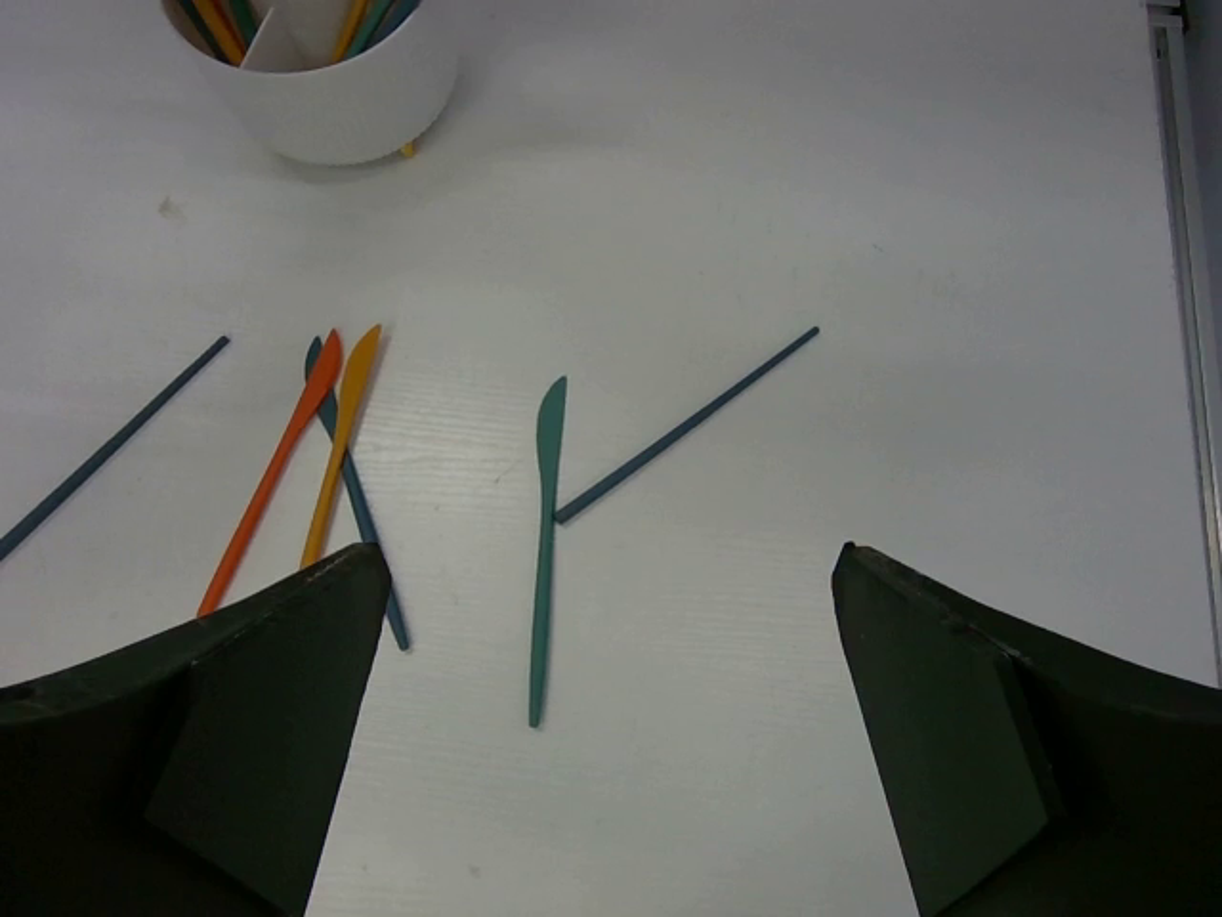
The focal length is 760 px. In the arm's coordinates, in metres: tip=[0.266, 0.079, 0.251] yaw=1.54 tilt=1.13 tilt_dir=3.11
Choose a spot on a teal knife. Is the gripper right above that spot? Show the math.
Teal knife: at (545, 545)
Going straight down, the gripper lands at: (610, 628)
Gap right in the picture ≈ -0.035 m
Gap up in the picture ≈ 0.043 m
Picture right, in the arm's axes = (cos(yaw), sin(yaw)) = (cos(1.54), sin(1.54)) = (0.031, 1.000)
Picture up, in the arm's axes = (-sin(yaw), cos(yaw)) = (-1.000, 0.031)
Move = gap right × picture right + gap up × picture up = -0.035 × (0.031, 1.000) + 0.043 × (-1.000, 0.031) = (-0.044, -0.034) m
New position = tip + move = (0.266, 0.079) + (-0.044, -0.034) = (0.222, 0.045) m
Distance to move = √((-0.044)² + (-0.034)²) = 0.056 m
Lined up (within 0.02 m)? 0.056 ≥ 0.02, so no
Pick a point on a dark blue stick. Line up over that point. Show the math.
Dark blue stick: at (688, 425)
Going straight down, the gripper lands at: (610, 628)
Gap right in the picture ≈ 0.044 m
Gap up in the picture ≈ 0.109 m
Picture right, in the arm's axes = (cos(yaw), sin(yaw)) = (cos(1.54), sin(1.54)) = (0.031, 1.000)
Picture up, in the arm's axes = (-sin(yaw), cos(yaw)) = (-1.000, 0.031)
Move = gap right × picture right + gap up × picture up = 0.044 × (0.031, 1.000) + 0.109 × (-1.000, 0.031) = (-0.108, 0.047) m
New position = tip + move = (0.266, 0.079) + (-0.108, 0.047) = (0.158, 0.126) m
Distance to move = √((-0.108)² + 0.047²) = 0.118 m
Lined up before the move (within 0.02 m)? 0.118 ≥ 0.02, so no
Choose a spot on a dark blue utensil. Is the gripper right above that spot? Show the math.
Dark blue utensil: at (359, 497)
Going straight down, the gripper lands at: (610, 628)
Gap right in the picture ≈ -0.136 m
Gap up in the picture ≈ 0.069 m
Picture right, in the arm's axes = (cos(yaw), sin(yaw)) = (cos(1.54), sin(1.54)) = (0.031, 1.000)
Picture up, in the arm's axes = (-sin(yaw), cos(yaw)) = (-1.000, 0.031)
Move = gap right × picture right + gap up × picture up = -0.136 × (0.031, 1.000) + 0.069 × (-1.000, 0.031) = (-0.073, -0.134) m
New position = tip + move = (0.266, 0.079) + (-0.073, -0.134) = (0.193, -0.055) m
Distance to move = √((-0.073)² + (-0.134)²) = 0.153 m
Lined up (within 0.02 m)? 0.153 ≥ 0.02, so no
